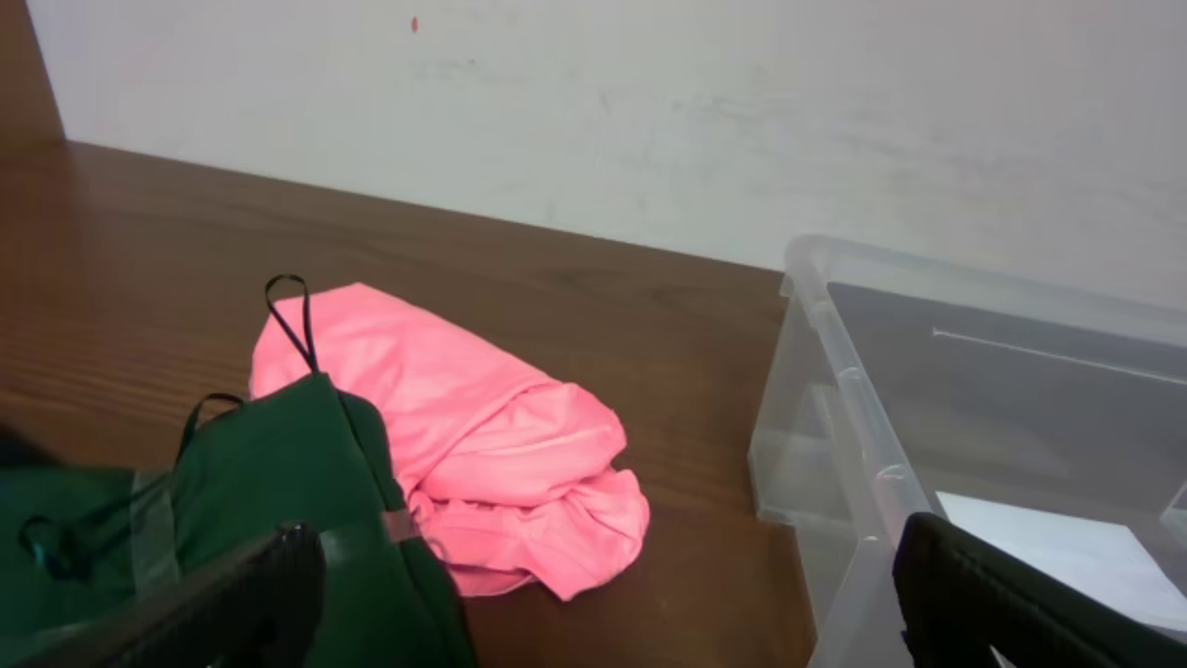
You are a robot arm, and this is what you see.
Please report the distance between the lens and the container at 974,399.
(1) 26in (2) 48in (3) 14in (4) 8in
3

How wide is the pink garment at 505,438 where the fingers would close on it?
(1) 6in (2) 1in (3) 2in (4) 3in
4

